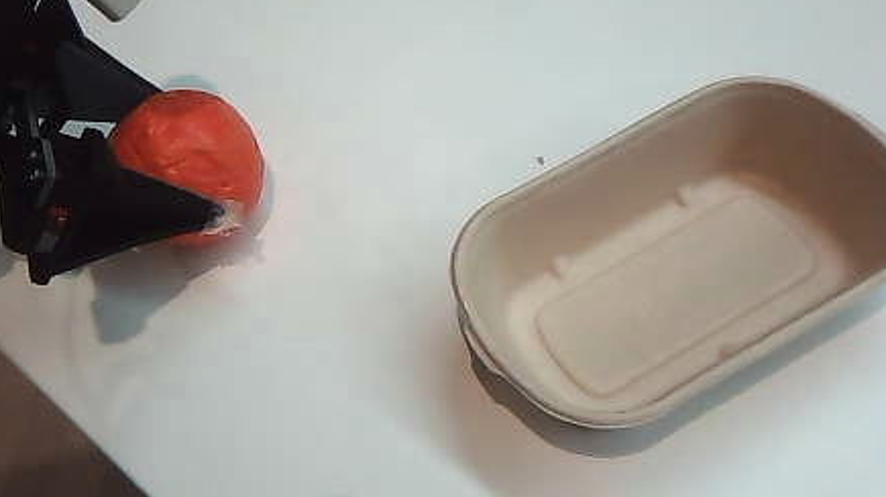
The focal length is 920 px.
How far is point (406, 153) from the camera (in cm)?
47.9
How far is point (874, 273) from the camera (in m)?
0.354
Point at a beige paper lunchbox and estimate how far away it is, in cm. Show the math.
Position in the image: (654, 263)
Edges: (484, 361), (880, 135)
Apparent span = √((880 - 484)² + (361 - 135)²) = 456 px
True span ≈ 19.2 cm
Depth = focal length · true span / apparent span = 920 · 19.2 / 456 = 38.7 cm
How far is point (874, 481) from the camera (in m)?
0.351
